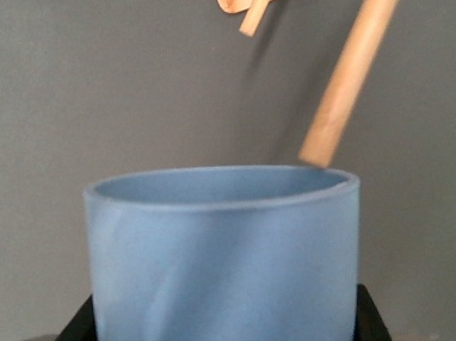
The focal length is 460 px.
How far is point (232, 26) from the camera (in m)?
0.46
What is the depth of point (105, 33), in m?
0.45
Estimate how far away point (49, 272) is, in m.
0.57
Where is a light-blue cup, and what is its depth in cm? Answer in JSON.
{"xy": [225, 265], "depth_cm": 9.7}
